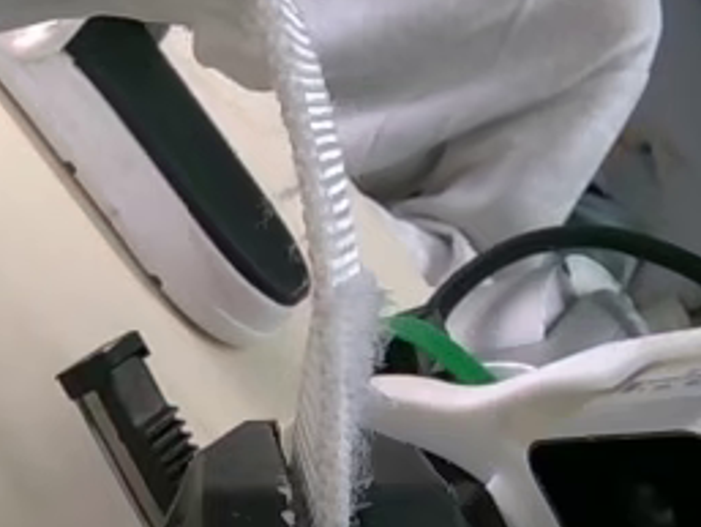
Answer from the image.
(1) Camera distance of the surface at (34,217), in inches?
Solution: around 11.7 inches
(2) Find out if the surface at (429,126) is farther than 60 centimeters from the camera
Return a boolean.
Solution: true
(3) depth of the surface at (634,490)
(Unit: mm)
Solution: around 145 millimeters
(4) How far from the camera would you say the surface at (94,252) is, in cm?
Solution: around 31.7 centimeters
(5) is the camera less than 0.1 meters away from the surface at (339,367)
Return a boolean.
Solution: true
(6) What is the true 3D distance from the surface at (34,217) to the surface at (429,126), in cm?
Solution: around 62.1 centimeters
